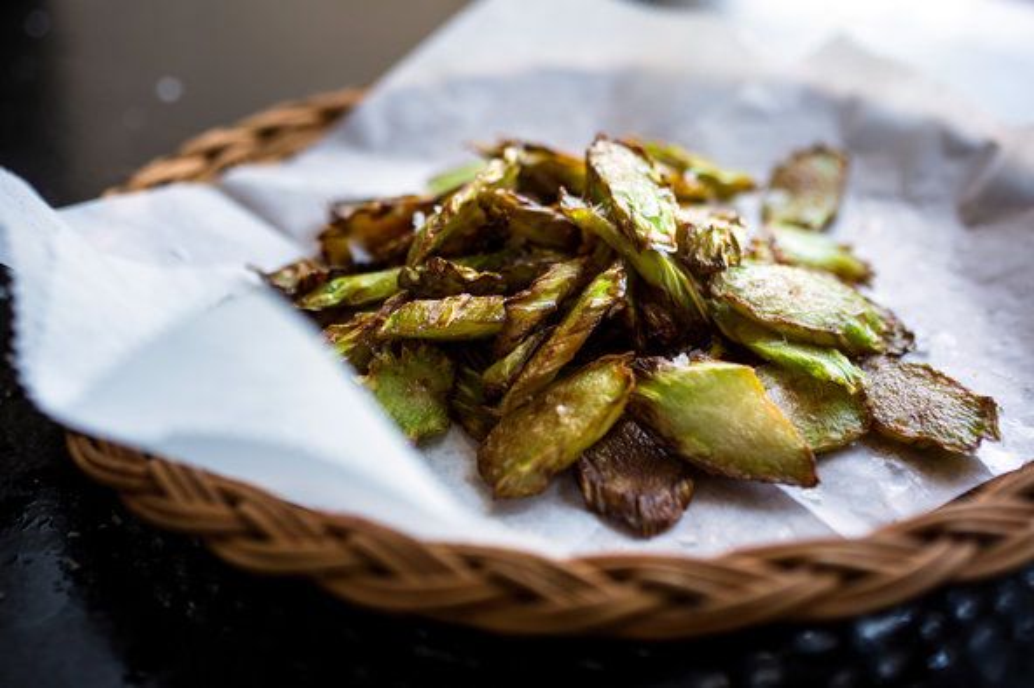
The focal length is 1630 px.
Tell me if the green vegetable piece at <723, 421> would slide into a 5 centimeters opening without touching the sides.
yes
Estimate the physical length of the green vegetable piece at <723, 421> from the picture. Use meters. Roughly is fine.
0.04 meters
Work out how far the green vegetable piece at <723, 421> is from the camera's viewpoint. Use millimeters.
365 millimeters
